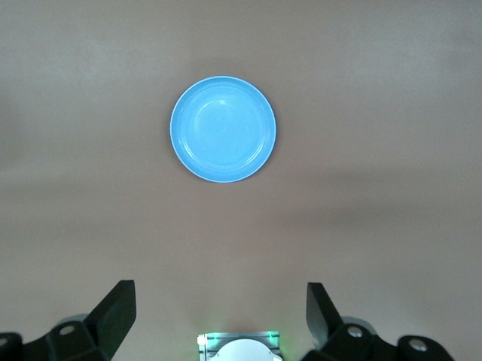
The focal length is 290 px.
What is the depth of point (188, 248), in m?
0.630
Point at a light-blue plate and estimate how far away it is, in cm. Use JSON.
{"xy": [223, 124], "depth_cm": 56.6}
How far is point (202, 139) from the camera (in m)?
0.572
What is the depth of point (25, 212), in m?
0.600
